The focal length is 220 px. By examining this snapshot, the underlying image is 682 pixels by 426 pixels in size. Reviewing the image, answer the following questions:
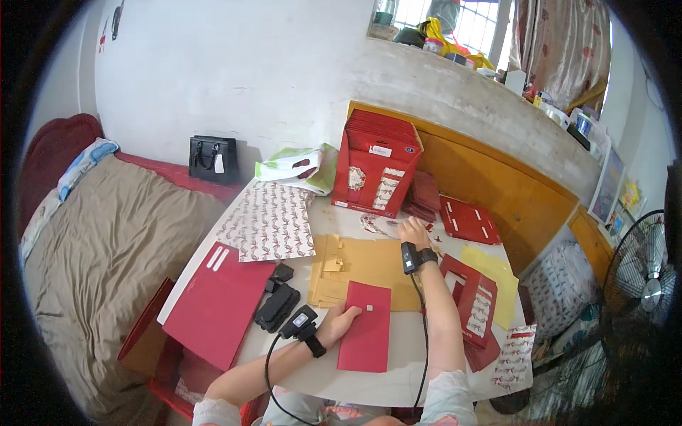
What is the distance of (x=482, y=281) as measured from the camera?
1.645 feet

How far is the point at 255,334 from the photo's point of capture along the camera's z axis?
1.138 ft

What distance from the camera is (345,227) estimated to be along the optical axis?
0.593 m

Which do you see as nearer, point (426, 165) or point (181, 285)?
point (181, 285)

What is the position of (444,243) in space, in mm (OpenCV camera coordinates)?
(287, 86, 613)

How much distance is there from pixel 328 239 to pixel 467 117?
0.615 m

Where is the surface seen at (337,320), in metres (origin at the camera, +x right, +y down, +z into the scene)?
(-0.020, 0.176, 0.336)

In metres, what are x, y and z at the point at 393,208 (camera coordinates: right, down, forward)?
(0.131, -0.019, 0.636)

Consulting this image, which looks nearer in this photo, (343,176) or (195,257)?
(195,257)

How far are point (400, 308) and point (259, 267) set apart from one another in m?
0.321

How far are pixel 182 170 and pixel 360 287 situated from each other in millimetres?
990

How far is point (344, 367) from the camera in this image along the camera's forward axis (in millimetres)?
307

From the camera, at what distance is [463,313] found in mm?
415

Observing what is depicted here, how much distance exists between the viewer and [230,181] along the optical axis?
0.864m

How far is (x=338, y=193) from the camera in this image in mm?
609

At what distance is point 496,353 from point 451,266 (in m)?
0.276

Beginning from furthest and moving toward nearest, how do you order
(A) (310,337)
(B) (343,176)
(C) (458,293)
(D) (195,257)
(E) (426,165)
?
(E) (426,165) → (B) (343,176) → (C) (458,293) → (D) (195,257) → (A) (310,337)

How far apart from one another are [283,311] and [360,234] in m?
0.290

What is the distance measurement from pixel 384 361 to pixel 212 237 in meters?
0.477

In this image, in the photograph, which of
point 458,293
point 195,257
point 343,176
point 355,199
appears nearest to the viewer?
point 195,257

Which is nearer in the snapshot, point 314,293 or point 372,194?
point 314,293

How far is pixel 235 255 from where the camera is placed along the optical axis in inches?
17.52

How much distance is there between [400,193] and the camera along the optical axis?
1.939ft
